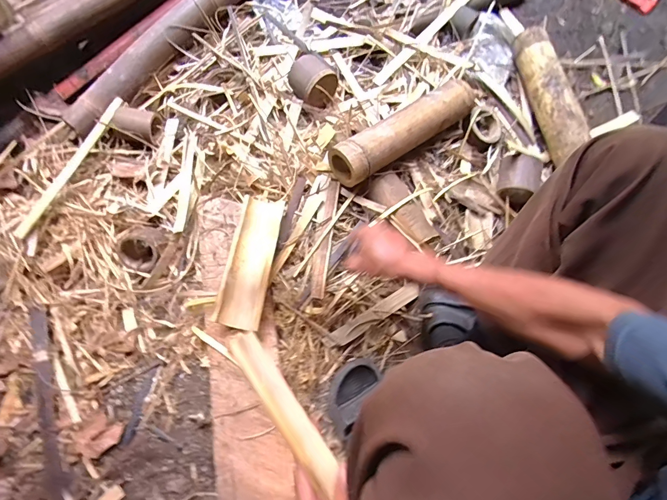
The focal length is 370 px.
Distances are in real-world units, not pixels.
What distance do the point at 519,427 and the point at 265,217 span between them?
1.810 feet

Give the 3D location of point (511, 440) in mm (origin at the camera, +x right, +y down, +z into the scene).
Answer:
(70, 75, 145)

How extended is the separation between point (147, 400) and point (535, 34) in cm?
108.4

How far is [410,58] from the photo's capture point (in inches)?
32.22

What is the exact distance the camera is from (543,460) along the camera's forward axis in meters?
0.141

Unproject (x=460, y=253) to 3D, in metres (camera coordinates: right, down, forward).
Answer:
(0.259, 0.006, 0.746)

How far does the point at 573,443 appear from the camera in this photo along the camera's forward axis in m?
0.146

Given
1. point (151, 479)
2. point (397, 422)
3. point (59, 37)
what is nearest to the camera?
point (397, 422)

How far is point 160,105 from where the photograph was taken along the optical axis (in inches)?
32.86

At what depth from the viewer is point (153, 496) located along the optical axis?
60.4 centimetres

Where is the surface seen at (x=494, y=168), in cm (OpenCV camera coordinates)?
(34.3, -17.4, 78.2)

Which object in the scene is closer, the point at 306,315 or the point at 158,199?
the point at 306,315

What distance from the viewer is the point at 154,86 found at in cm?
84.2

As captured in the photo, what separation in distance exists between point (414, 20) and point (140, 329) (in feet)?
2.986

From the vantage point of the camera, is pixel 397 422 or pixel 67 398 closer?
pixel 397 422

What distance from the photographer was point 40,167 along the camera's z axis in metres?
0.804

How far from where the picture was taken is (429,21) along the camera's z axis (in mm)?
856

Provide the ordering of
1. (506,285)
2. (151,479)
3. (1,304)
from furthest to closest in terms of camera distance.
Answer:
(1,304), (151,479), (506,285)

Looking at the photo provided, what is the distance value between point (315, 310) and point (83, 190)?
56.0 centimetres

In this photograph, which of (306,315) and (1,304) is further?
(1,304)

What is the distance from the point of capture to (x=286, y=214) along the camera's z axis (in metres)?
0.697

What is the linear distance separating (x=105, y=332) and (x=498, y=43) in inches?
42.09

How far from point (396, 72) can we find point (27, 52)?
0.777 m
